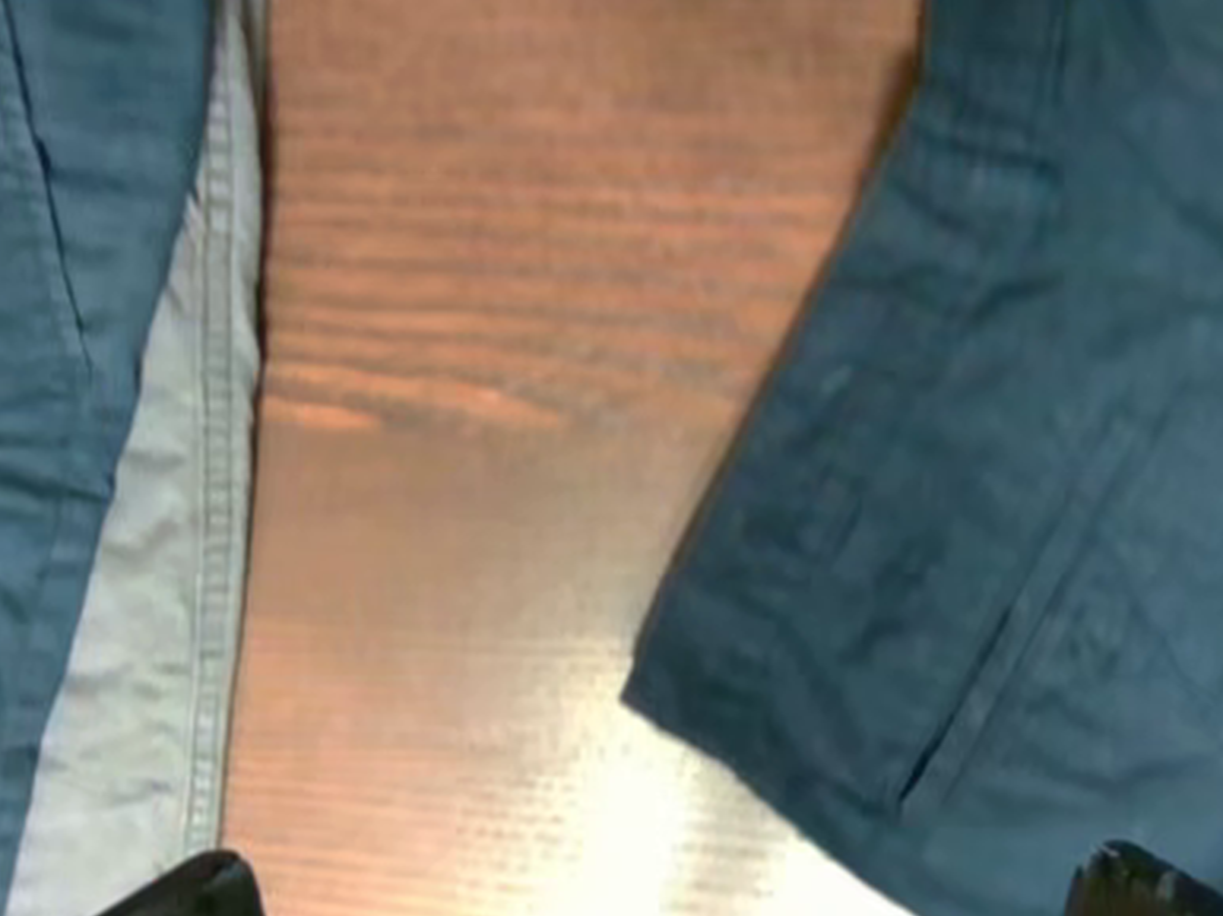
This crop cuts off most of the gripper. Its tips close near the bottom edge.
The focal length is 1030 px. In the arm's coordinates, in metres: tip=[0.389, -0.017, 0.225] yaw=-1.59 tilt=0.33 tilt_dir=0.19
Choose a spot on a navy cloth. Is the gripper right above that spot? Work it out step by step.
Navy cloth: pixel (1177, 565)
Where the gripper would land: (717, 546)
Error right in the picture ≈ 0.142 m
Error up in the picture ≈ -0.004 m
Picture right, in the arm's axes = (cos(yaw), sin(yaw)) = (cos(-1.59), sin(-1.59)) = (-0.019, -1.000)
Picture up, in the arm's axes = (-sin(yaw), cos(yaw)) = (1.000, -0.019)
Move = error right * picture right + error up * picture up = 0.142 * (-0.019, -1.000) + (-0.004) * (1.000, -0.019) = (-0.007, -0.142) m
Goal = tip + move = (0.389, -0.017) + (-0.007, -0.142) = (0.382, -0.159) m
Distance to move = sqrt((-0.007)^2 + (-0.142)^2) = 0.142 m
Lined up (within 0.02 m)? 0.142 >= 0.02, so no
